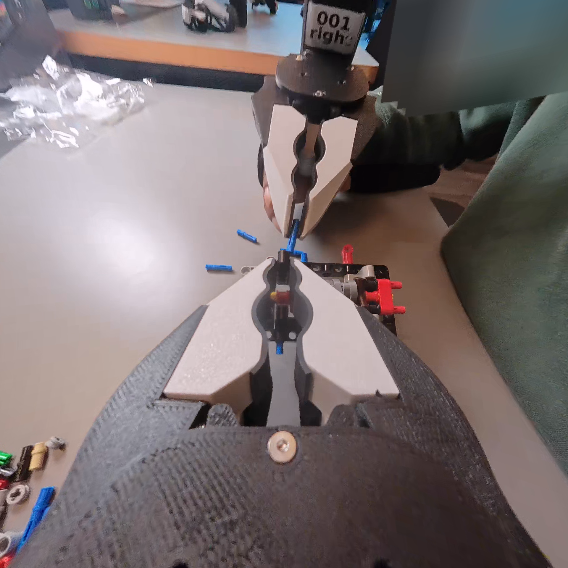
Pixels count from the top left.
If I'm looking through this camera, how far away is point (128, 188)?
29 centimetres
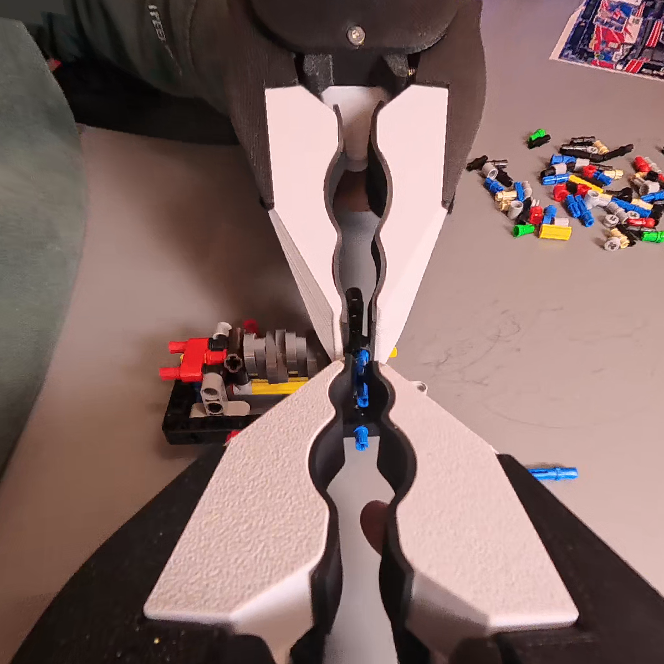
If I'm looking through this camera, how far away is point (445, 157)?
17 centimetres
